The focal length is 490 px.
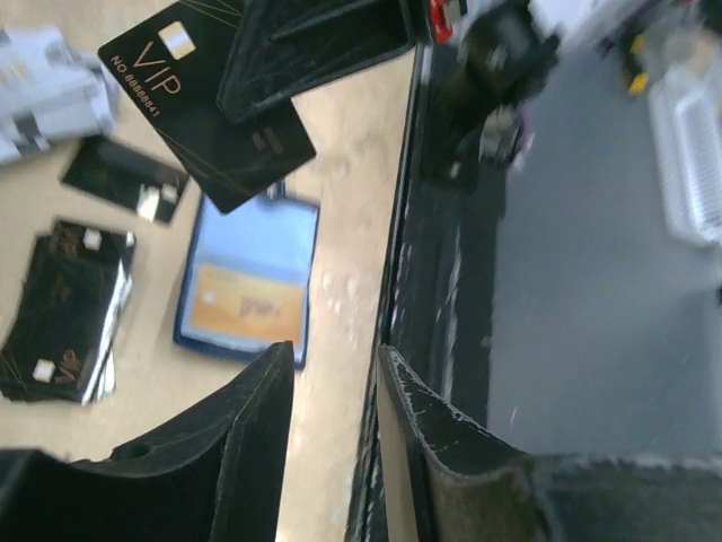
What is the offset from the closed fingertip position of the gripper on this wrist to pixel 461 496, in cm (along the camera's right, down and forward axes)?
(1.7, -0.5, -10.5)

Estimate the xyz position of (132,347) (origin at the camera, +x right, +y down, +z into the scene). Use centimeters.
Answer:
(-16.7, 5.6, 35.1)

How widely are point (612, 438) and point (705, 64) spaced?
0.629m

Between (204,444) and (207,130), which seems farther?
(207,130)

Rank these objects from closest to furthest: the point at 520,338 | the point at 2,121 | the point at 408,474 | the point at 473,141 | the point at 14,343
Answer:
1. the point at 408,474
2. the point at 14,343
3. the point at 2,121
4. the point at 520,338
5. the point at 473,141

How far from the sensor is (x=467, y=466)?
0.209 feet

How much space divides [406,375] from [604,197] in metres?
0.619

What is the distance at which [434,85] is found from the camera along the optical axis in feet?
1.824

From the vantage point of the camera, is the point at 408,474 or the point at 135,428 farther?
the point at 135,428

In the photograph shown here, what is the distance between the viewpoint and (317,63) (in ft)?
0.619

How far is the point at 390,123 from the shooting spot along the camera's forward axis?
52.3cm

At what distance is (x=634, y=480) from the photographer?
3.2 centimetres

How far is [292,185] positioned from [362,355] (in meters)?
0.167

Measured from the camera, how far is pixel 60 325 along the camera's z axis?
311 mm

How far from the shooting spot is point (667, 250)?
662 millimetres

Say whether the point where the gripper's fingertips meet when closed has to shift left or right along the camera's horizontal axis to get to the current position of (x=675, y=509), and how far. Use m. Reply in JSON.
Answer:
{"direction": "right", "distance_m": 0.029}

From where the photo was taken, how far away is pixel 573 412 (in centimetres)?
50.4

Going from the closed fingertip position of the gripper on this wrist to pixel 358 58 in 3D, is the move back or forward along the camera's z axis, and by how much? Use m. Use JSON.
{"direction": "forward", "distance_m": 0.040}

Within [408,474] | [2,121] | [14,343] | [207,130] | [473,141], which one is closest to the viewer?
[408,474]

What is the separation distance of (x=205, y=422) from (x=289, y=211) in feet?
1.177

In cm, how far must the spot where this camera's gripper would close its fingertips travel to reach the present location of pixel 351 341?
28.4

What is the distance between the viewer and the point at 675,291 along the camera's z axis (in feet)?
2.103

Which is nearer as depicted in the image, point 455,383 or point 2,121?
point 2,121

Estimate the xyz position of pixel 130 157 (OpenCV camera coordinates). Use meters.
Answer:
(-0.187, -0.092, 0.391)

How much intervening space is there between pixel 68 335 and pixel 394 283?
0.885 ft

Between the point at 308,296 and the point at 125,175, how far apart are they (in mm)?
176

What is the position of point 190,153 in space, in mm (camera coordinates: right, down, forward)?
(-69, -47, 195)
